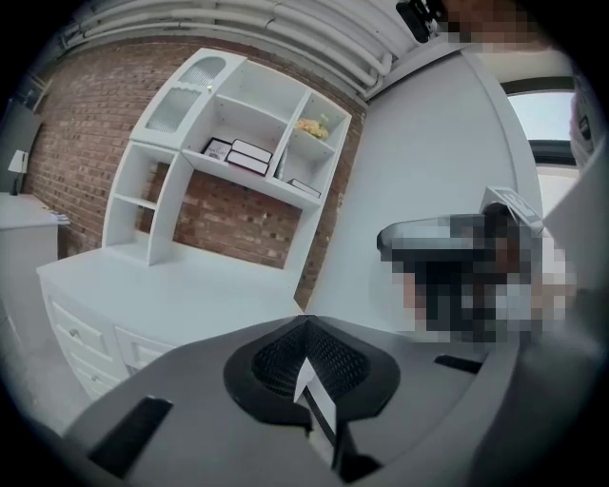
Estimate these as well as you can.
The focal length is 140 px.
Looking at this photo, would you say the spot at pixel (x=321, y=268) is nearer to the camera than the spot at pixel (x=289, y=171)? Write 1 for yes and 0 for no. 0
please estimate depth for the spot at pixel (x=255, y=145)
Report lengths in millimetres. 740 millimetres
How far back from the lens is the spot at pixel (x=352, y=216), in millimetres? 988 millimetres
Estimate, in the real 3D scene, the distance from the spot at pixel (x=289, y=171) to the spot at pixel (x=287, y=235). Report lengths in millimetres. 427 millimetres
